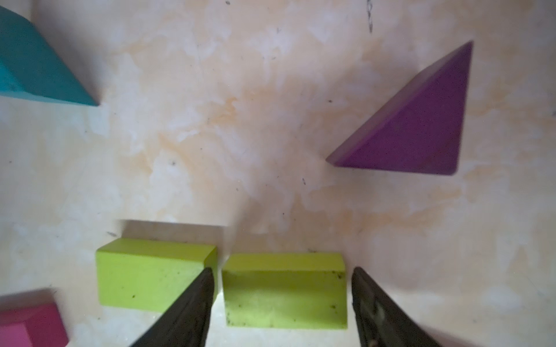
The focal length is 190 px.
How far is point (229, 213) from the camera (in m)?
0.107
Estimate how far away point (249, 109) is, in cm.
10.0
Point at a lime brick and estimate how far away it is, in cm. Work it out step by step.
Position in the image: (286, 291)
Edge pixels: (223, 291), (346, 291)
Size in pixels = 346 − 223 = 123 px
Real size ≈ 5.9 cm
Depth = focal length × real size ÷ size in pixels = 190 × 5.9 ÷ 123 = 9.1 cm
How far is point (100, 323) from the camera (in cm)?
12.3
